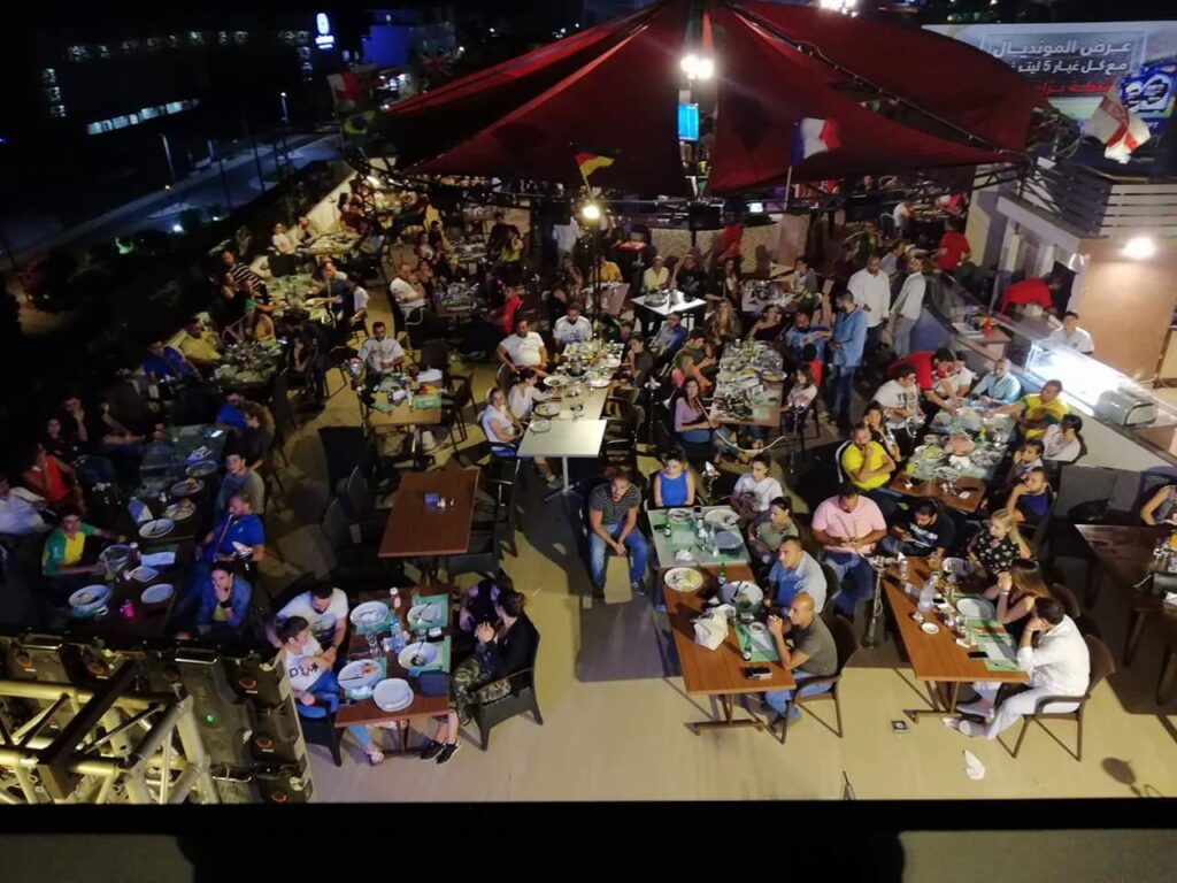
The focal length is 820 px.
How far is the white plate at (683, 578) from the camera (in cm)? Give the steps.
Endpoints: (663, 579), (704, 579)
Real span ≈ 32.6 cm
Span in pixels = 704 − 663 = 41 px
Distance = focal length × real span ÷ span in pixels = 820 × 32.6 ÷ 41 = 652.0 cm
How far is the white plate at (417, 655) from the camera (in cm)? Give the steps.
Endpoints: (397, 655), (441, 655)
Real span ≈ 31.3 cm
Span in pixels = 441 − 397 = 44 px
Distance = focal length × real span ÷ span in pixels = 820 × 31.3 ÷ 44 = 583.3 cm
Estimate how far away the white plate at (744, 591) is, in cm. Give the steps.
Endpoints: (719, 593), (762, 592)
Real span ≈ 33.6 cm
Span in pixels = √((762 − 719)² + (593 − 592)²) = 43 px
Distance = focal length × real span ÷ span in pixels = 820 × 33.6 ÷ 43 = 640.7 cm
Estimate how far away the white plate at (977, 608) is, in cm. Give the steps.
Endpoints: (956, 607), (994, 610)
Real span ≈ 28.9 cm
Span in pixels = √((994 − 956)² + (610 − 607)²) = 38 px
Distance = focal length × real span ÷ span in pixels = 820 × 28.9 ÷ 38 = 623.6 cm
